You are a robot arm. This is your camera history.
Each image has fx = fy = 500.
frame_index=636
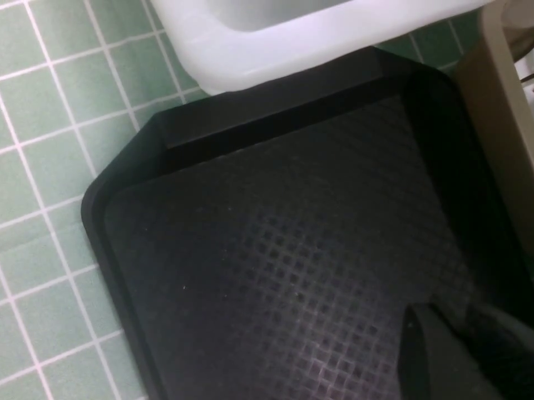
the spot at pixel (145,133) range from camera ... 344 mm
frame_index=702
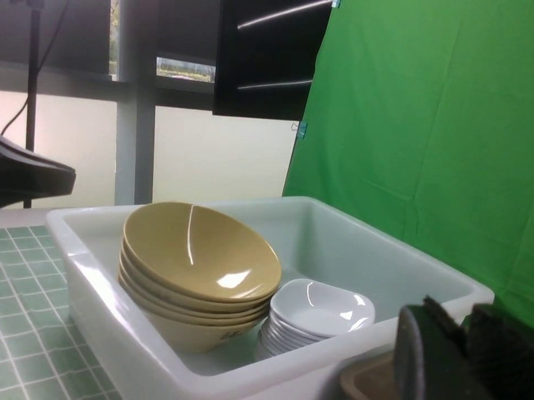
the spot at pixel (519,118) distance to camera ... 704 mm
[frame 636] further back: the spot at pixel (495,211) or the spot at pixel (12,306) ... the spot at pixel (495,211)
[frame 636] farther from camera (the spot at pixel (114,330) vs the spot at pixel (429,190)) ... the spot at pixel (429,190)
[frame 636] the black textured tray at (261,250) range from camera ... 373 mm
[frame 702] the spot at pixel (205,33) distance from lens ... 1388 mm
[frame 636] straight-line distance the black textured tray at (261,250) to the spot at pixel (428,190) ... 146 mm
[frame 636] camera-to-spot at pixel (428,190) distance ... 409 mm
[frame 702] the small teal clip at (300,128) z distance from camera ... 1072 mm
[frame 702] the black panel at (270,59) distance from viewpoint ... 1246 mm
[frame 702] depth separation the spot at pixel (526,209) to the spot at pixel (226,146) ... 1189 mm
